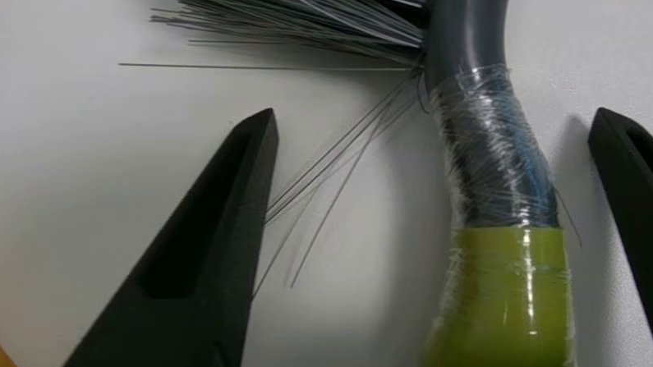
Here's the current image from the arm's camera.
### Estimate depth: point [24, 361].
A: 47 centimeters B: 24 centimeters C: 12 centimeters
C: 12 centimeters

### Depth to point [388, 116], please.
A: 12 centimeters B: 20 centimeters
A: 12 centimeters

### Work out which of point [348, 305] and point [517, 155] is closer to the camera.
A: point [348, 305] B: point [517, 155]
B: point [517, 155]

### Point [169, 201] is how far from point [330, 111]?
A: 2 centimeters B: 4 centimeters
B: 4 centimeters

